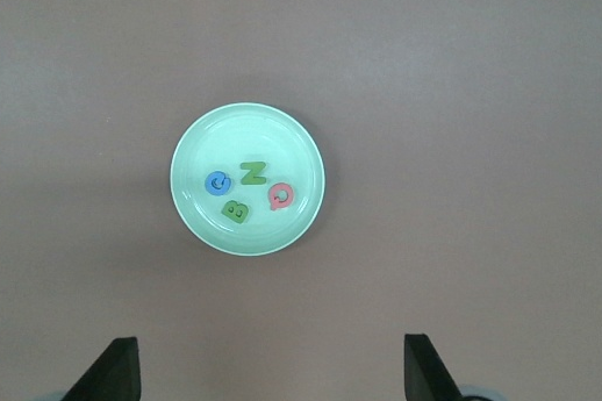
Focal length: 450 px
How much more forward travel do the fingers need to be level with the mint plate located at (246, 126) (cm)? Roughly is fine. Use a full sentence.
The approach-axis offset between the TCP and the mint plate located at (246, 126) is 44 centimetres.
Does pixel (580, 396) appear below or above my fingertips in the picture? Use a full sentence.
Pixel (580, 396) appears below the fingertips in the picture.
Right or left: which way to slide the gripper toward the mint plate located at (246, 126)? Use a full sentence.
The lateral correction needed for the mint plate located at (246, 126) is to the left.
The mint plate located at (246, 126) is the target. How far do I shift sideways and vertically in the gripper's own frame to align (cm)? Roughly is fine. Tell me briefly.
The gripper should go 6 centimetres left and 8 centimetres up.
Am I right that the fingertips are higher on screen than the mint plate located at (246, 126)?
No.
